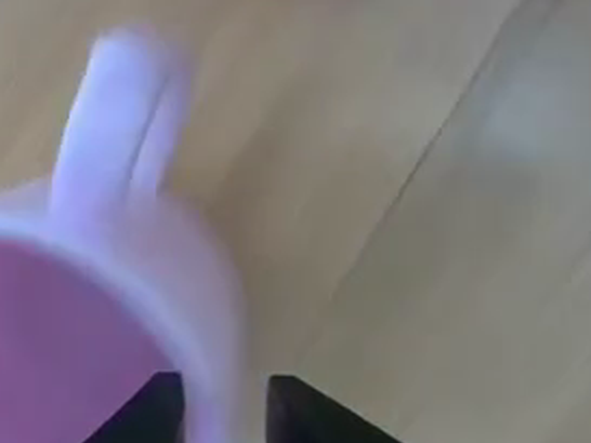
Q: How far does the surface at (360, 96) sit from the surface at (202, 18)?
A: The distance is about 5.2 cm.
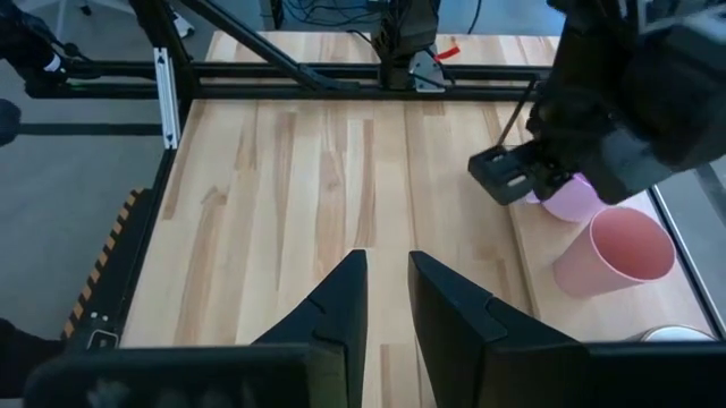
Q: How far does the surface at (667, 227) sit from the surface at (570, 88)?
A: The distance is about 39.7 cm.
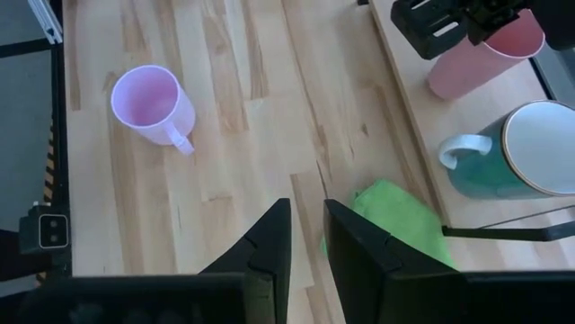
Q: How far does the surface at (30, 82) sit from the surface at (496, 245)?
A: The distance is about 192.0 cm.
